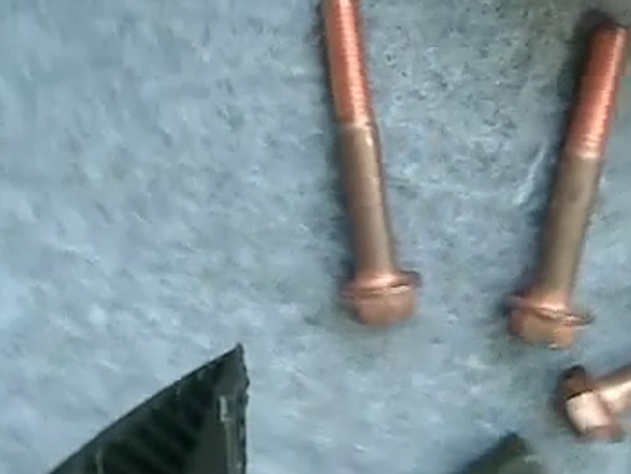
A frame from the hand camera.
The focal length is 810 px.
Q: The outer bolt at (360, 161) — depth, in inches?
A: 7.3
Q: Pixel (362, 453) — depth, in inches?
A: 8.1
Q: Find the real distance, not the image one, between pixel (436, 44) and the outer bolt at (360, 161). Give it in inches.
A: 1.2
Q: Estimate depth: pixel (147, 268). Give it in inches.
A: 7.6
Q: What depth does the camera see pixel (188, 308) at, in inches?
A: 7.7
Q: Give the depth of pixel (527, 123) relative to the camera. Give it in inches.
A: 7.4
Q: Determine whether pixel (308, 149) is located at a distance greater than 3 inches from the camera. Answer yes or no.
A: Yes
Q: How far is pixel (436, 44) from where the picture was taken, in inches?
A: 7.2
